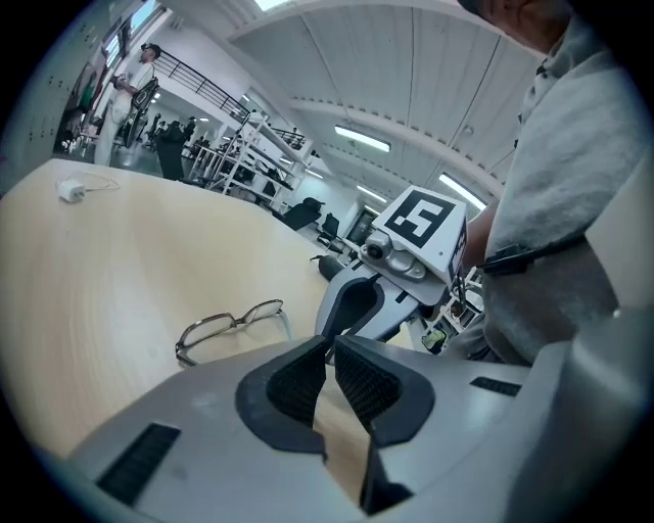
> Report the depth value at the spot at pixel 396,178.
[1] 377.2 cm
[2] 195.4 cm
[1] 377.2 cm
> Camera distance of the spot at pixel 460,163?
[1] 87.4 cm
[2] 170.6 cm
[2] 170.6 cm
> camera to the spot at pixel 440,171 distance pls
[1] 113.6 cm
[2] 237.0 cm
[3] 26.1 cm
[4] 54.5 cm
[2] 237.0 cm
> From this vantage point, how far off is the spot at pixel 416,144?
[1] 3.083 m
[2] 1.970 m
[2] 1.970 m
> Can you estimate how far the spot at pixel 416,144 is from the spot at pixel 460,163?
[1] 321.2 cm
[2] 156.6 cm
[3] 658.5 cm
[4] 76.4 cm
[4] 76.4 cm
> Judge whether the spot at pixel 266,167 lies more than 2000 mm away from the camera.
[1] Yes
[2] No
[1] Yes
